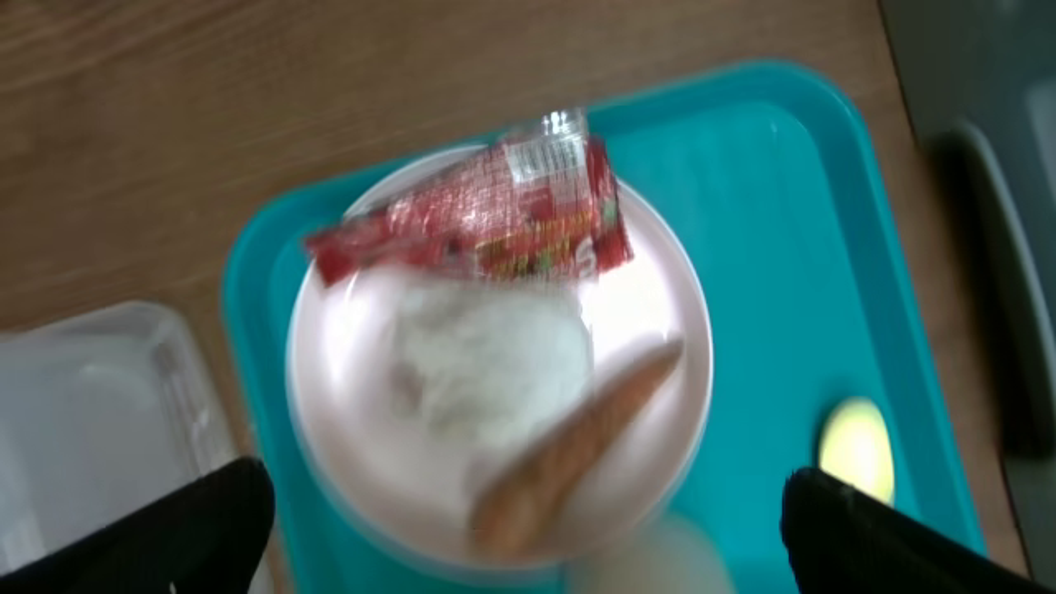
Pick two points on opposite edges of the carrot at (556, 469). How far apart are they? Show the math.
Physical span ≈ 12.5 cm
Opposite edges: (479, 547), (681, 346)
Span in the image = sqrt((681 - 479)^2 + (547 - 346)^2) = 285 px
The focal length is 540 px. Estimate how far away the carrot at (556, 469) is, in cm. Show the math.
Depth = focal length * physical span / span in the image = 540 * 12.5 / 285 = 23.7 cm
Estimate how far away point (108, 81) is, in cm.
27.1
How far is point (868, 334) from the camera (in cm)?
24.9
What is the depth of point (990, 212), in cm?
22.9
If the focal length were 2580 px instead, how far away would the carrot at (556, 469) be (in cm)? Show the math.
Depth = focal length * physical span / span in the image = 2580 * 12.5 / 285 = 113.2 cm
